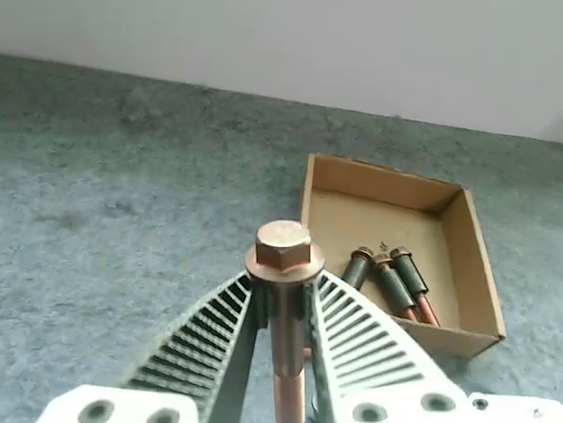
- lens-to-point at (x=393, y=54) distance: 47 cm
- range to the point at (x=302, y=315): 11 cm
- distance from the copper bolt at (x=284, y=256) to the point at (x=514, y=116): 54 cm
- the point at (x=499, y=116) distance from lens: 54 cm
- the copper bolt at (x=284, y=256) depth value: 11 cm
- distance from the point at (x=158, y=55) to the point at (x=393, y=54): 26 cm
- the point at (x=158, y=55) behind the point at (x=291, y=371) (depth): 35 cm
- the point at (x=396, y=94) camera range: 51 cm
